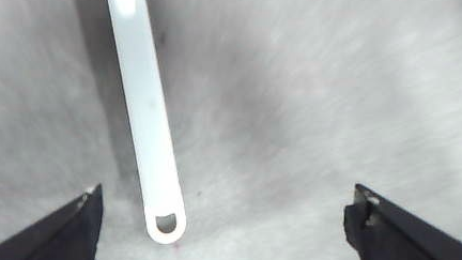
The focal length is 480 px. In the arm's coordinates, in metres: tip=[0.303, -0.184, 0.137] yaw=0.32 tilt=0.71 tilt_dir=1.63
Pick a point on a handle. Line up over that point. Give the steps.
Handle: pixel (139, 81)
Where the gripper would land: (176, 232)
Error right in the image ≈ -0.022 m
Error up in the image ≈ 0.073 m
Image right, in the arm's axes = (cos(yaw), sin(yaw)) = (cos(0.32), sin(0.32)) = (0.949, 0.315)
Image up, in the arm's axes = (-sin(yaw), cos(yaw)) = (-0.315, 0.949)
Move = error right * image right + error up * image up = -0.022 * (0.949, 0.315) + 0.073 * (-0.315, 0.949) = (-0.044, 0.062) m
Goal = tip + move = (0.303, -0.184) + (-0.044, 0.062) = (0.259, -0.122) m
Length of the move = sqrt((-0.044)^2 + 0.062^2) = 0.076 m
Lined up already (within 0.02 m)? 0.076 >= 0.02, so no
